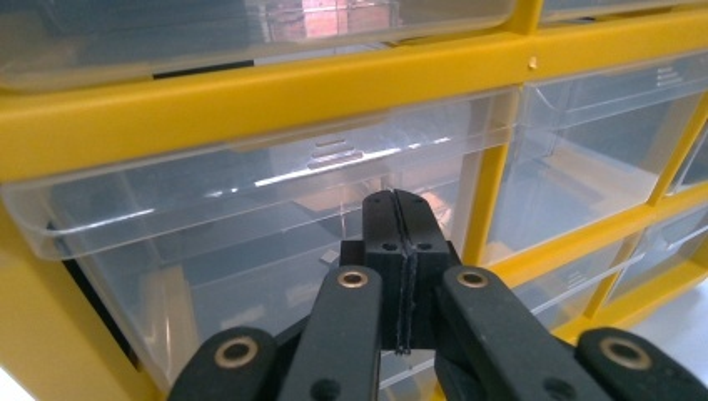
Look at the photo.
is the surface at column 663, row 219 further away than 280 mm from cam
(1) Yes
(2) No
2
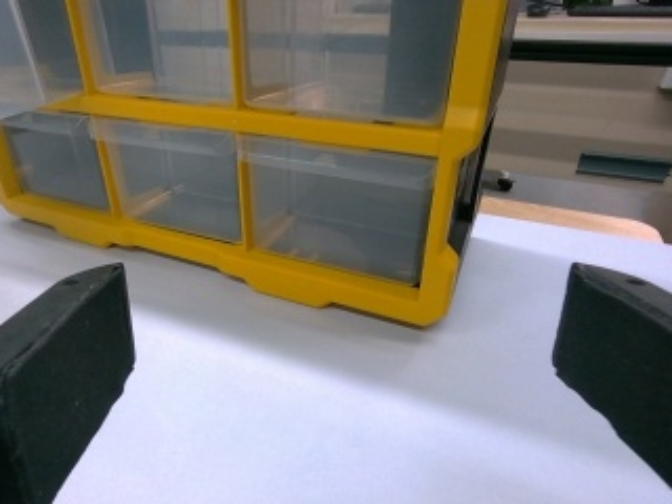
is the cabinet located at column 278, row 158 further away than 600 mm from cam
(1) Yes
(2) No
2
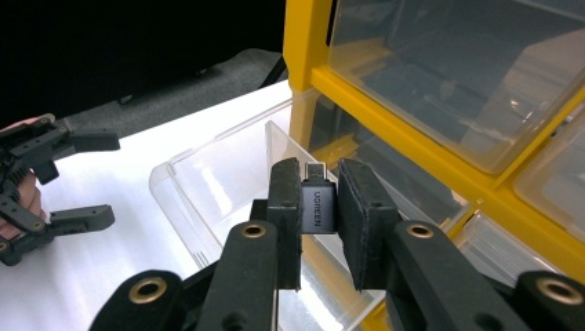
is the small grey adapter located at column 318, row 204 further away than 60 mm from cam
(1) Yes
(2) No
1
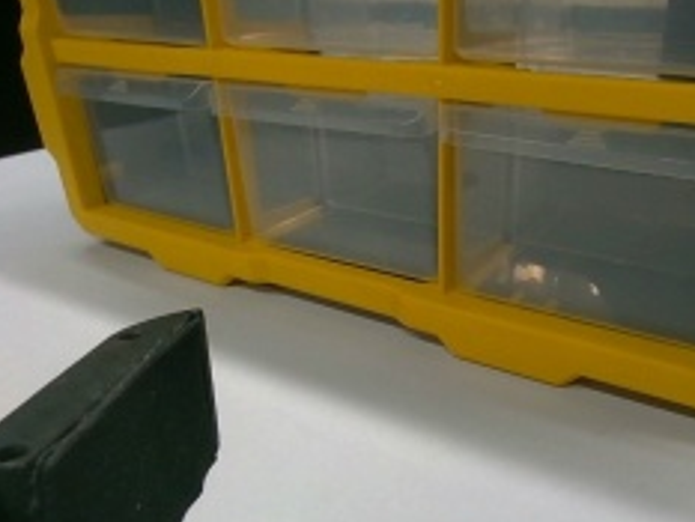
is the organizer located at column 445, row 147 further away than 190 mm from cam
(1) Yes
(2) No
1
